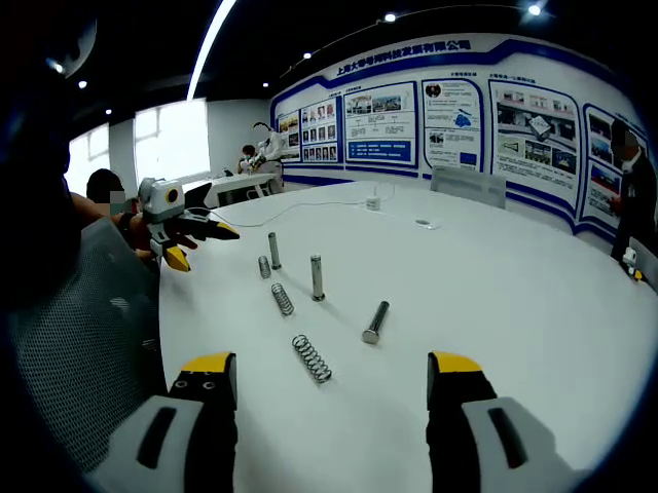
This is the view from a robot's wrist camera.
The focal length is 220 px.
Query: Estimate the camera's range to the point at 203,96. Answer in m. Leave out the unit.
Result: 2.84
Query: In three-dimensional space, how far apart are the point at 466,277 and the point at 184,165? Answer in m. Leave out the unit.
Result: 4.58
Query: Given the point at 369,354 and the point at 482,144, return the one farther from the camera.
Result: point at 482,144
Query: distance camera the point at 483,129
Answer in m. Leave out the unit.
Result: 1.42
